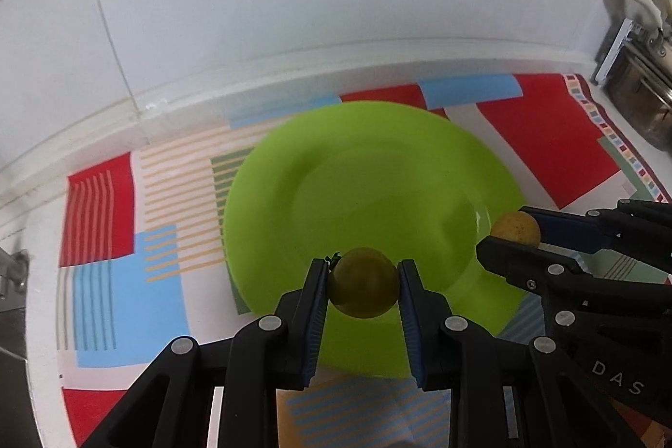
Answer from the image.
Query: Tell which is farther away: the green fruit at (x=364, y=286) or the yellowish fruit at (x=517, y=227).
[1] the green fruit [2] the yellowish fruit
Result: [2] the yellowish fruit
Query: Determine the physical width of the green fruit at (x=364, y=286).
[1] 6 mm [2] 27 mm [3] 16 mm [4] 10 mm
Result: [2] 27 mm
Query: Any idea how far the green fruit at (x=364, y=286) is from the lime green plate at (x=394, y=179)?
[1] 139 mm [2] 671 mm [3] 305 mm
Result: [1] 139 mm
